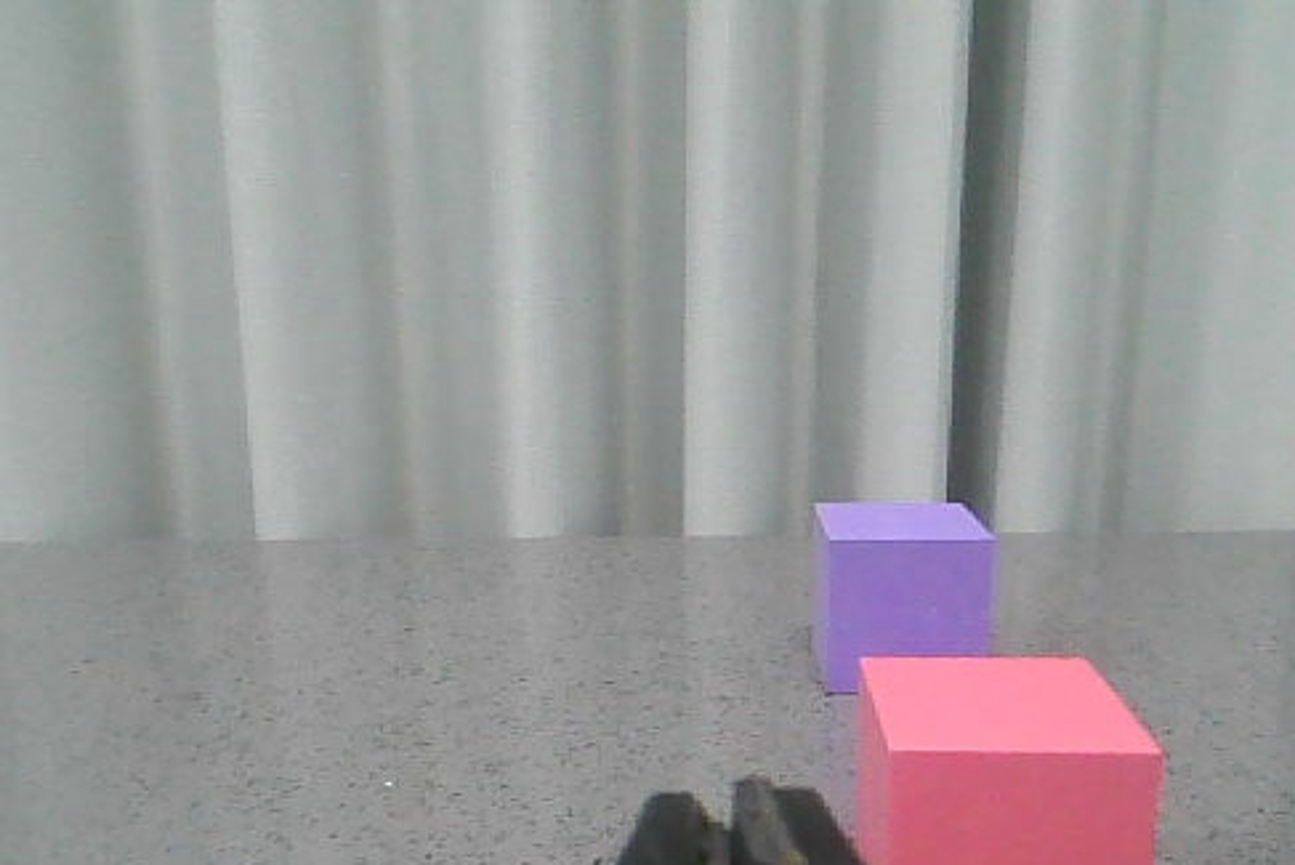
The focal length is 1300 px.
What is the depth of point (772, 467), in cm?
73.1
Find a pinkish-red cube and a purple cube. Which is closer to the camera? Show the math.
Pinkish-red cube: pixel (1009, 773), depth: about 28.7 cm
Purple cube: pixel (902, 565), depth: about 47.6 cm
Compare the depths: 28.7 < 47.6
Answer: pinkish-red cube
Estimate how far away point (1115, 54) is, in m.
0.679
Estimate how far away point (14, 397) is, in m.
0.683
